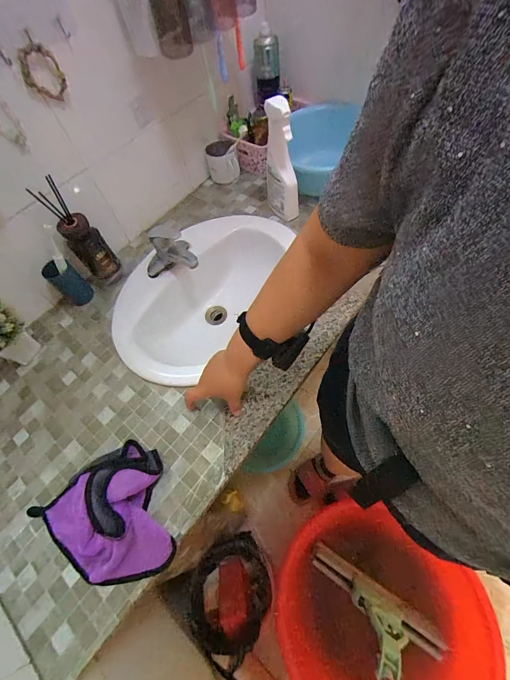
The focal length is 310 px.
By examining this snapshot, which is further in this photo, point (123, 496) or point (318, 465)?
point (318, 465)

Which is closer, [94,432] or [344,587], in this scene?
[94,432]

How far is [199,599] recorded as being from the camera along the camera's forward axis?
2.595 feet

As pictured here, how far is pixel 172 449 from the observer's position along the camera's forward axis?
1.773 ft

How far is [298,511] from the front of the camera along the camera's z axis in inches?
39.93

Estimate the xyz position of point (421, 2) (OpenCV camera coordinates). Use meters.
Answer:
(0.081, -0.165, 0.150)

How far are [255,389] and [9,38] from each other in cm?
66.0

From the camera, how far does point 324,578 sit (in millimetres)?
887

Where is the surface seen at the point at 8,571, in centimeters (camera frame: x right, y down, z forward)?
(-37.8, 35.6, 47.2)

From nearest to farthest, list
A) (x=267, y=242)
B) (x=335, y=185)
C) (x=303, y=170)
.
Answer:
1. (x=335, y=185)
2. (x=303, y=170)
3. (x=267, y=242)

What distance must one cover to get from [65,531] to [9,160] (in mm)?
636

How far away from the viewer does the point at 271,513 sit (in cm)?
100.7

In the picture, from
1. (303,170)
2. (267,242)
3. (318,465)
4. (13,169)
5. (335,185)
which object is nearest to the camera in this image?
(335,185)

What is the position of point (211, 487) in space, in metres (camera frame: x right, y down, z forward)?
(-0.072, 0.241, 0.504)

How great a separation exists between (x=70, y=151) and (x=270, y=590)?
116.7cm

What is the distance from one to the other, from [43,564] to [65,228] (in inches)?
23.11

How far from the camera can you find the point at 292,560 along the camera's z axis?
0.92m

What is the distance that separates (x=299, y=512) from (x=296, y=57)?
135.8 centimetres

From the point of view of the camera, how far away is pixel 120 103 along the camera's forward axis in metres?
0.75

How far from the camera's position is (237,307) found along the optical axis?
839 mm

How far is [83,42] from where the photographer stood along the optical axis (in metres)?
0.60

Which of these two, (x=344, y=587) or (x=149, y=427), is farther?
(x=344, y=587)

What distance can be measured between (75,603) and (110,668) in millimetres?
313
